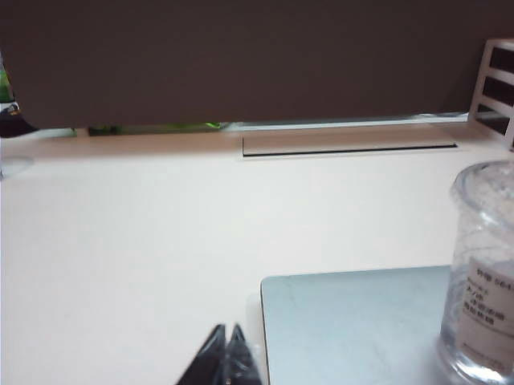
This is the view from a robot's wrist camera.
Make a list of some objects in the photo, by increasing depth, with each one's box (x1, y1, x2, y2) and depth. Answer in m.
- clear plastic cup: [438, 161, 514, 385], 0.209 m
- silver laptop: [261, 266, 449, 385], 0.268 m
- black monitor: [0, 0, 514, 128], 0.648 m

